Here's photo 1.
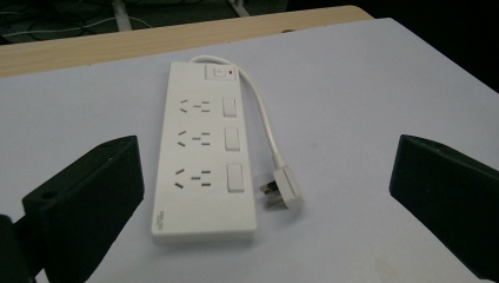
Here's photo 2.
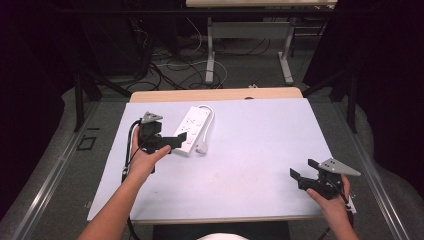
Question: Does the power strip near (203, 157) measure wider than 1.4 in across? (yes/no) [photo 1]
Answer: Yes.

